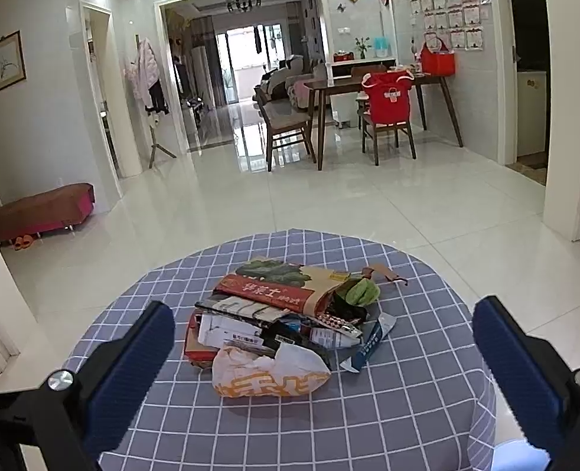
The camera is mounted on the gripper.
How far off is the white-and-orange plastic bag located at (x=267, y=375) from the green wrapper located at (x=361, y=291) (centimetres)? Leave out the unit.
17.6

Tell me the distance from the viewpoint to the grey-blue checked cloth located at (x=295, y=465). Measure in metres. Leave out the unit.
0.302

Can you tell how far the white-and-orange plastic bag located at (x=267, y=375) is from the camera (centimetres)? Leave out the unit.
36.6

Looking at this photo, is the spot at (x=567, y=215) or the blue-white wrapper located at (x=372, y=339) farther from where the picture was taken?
spot at (x=567, y=215)

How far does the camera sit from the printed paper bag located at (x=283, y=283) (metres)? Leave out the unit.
0.449

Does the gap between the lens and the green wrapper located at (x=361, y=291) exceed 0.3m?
yes

